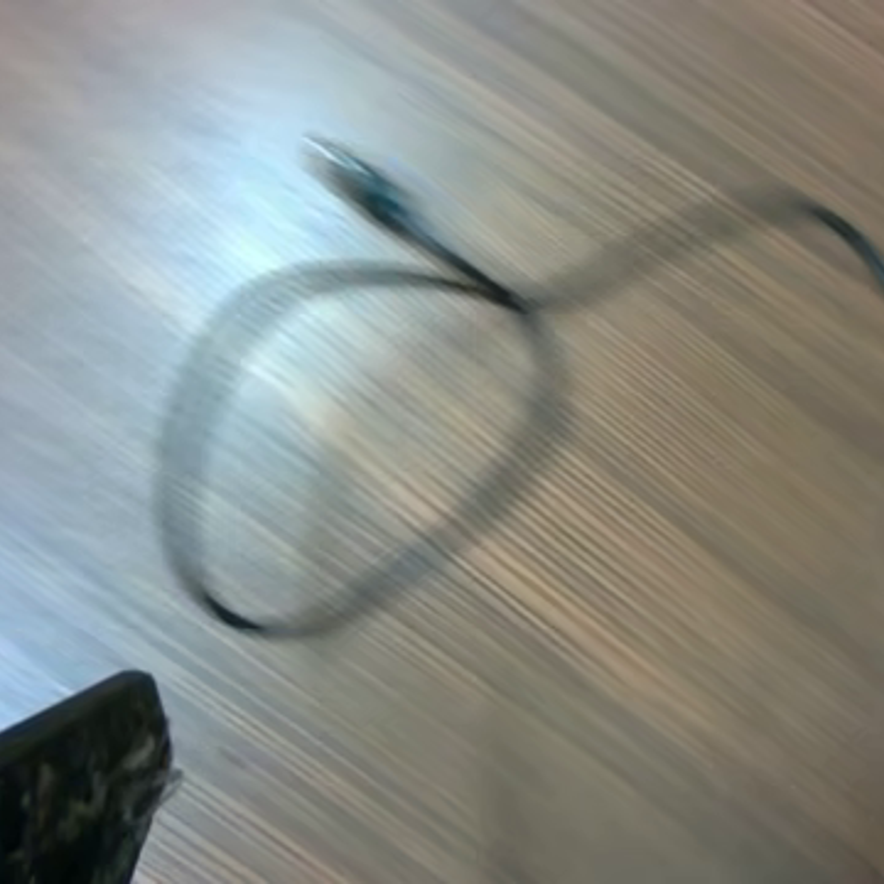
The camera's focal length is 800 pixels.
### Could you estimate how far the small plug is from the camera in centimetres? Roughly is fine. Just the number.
24

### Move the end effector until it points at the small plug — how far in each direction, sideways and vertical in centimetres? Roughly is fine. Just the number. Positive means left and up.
[+6, +4]

